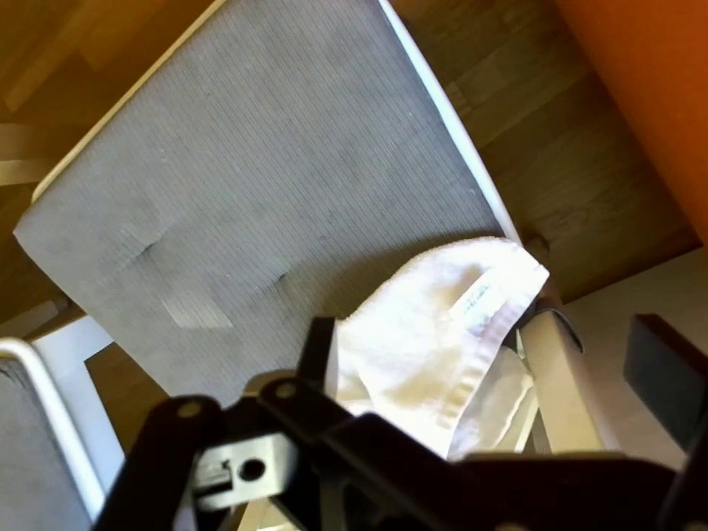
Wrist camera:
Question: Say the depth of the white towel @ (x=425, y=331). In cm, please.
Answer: 41.5 centimetres

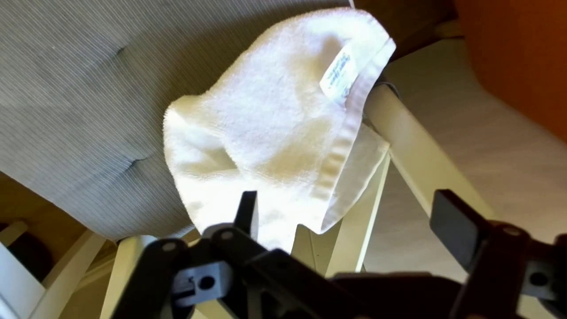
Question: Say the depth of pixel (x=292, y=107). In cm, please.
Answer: 25.0 centimetres

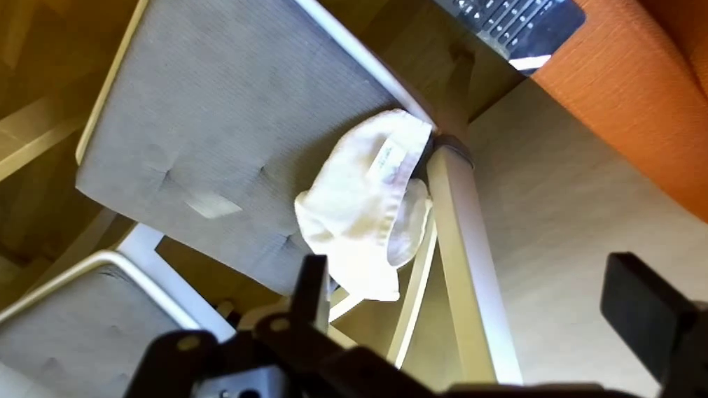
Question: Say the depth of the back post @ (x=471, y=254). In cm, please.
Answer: 49.2 centimetres

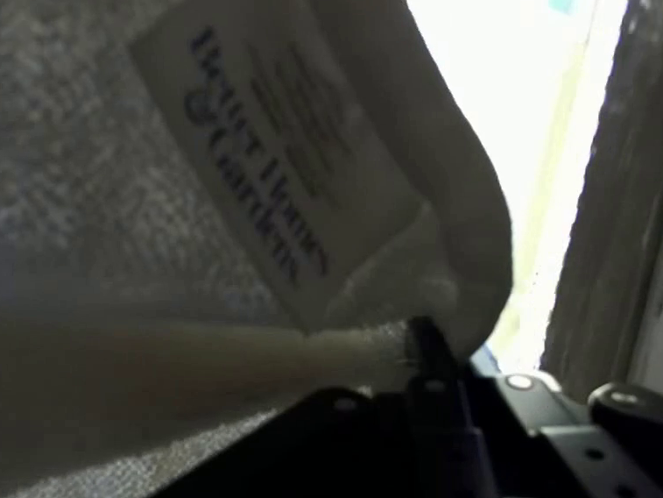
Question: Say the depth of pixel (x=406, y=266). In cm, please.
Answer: 15.4 centimetres

